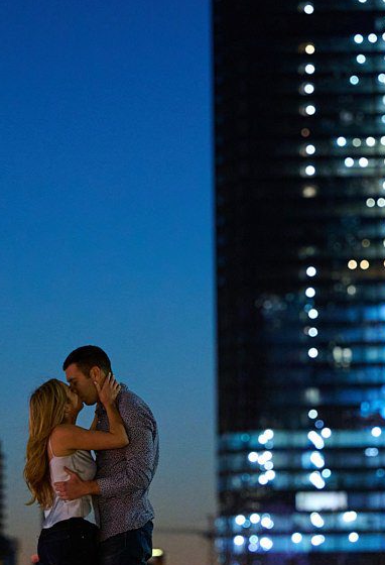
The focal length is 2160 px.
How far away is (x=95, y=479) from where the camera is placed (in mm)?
11943

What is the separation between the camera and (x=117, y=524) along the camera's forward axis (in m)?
11.8

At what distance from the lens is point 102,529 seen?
39.0 feet

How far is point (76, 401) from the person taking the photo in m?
12.0

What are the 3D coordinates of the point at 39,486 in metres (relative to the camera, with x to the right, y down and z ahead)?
(-0.85, 1.13, 11.99)

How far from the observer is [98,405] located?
12.2 m

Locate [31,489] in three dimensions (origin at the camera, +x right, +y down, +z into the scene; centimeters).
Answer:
(-89, 115, 1198)

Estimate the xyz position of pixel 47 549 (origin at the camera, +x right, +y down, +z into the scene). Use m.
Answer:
(-0.79, 1.46, 11.84)

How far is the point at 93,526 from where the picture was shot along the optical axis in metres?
11.9

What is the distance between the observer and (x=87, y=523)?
38.9ft

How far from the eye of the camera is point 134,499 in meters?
11.9

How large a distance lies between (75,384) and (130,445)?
0.46 meters

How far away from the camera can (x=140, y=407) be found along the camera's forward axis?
12.0 m

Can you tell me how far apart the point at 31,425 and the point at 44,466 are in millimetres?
240
